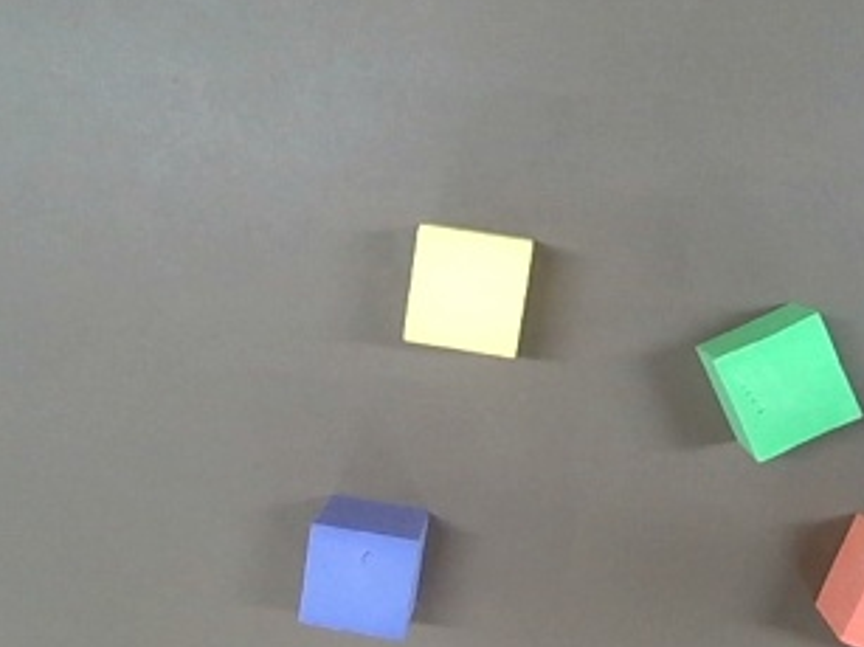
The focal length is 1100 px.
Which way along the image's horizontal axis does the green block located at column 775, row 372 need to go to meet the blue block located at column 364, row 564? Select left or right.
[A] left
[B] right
[A]

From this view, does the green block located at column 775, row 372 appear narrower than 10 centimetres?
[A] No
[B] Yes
[B]

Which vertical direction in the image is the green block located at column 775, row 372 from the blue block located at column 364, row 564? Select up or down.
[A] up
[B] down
[A]

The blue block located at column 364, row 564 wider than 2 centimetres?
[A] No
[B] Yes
[B]

